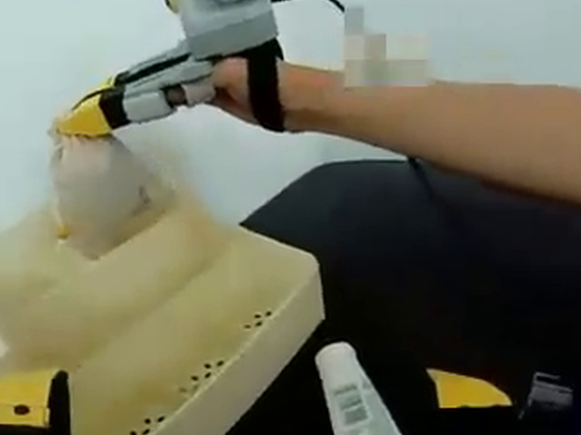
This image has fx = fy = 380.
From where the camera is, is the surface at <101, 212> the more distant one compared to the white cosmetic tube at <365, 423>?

yep

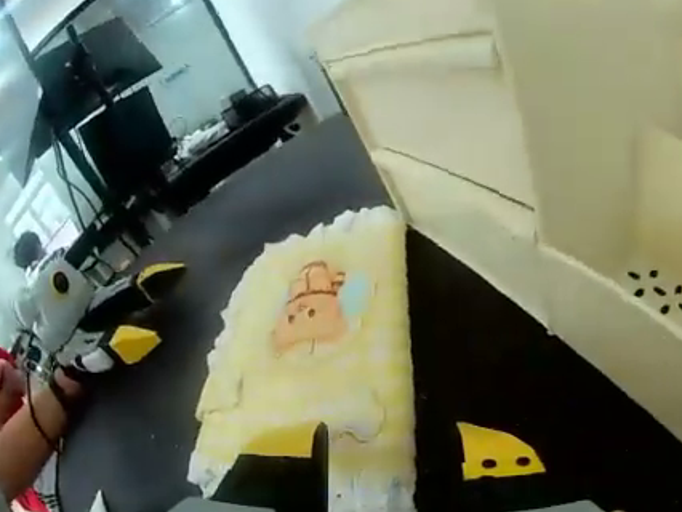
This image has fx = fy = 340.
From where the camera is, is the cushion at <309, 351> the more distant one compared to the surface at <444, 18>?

yep

